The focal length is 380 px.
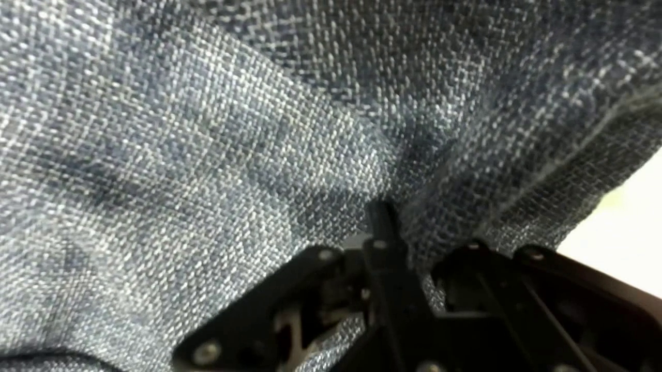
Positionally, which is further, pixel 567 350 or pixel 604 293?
pixel 604 293

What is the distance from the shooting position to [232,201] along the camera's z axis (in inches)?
6.53

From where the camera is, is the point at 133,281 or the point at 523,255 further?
the point at 133,281

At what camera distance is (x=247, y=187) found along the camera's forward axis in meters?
0.16

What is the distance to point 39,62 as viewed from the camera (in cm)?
13.5

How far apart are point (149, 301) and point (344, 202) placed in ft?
0.36

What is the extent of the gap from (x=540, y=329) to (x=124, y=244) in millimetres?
167

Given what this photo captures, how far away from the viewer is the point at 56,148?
148mm

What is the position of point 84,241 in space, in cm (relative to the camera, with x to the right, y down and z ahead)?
(-11.2, 2.4, 17.1)

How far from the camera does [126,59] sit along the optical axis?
5.53 inches

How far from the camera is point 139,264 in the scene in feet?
0.58

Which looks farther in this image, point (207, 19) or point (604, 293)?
point (207, 19)

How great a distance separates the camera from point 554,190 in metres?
0.14

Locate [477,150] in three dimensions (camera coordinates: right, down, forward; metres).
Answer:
(0.046, -0.012, 0.121)

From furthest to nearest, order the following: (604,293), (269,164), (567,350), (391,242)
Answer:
(269,164), (391,242), (604,293), (567,350)

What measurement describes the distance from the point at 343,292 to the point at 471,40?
9.7 centimetres

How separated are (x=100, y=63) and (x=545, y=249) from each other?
0.17 metres

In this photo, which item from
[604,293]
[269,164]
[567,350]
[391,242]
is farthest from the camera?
[269,164]

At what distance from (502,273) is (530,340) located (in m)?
0.03

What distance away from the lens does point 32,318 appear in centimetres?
19.4

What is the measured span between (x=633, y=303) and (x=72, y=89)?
0.19 meters

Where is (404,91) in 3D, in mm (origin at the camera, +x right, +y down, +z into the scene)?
(27, -36, 142)

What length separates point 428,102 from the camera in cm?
14.2
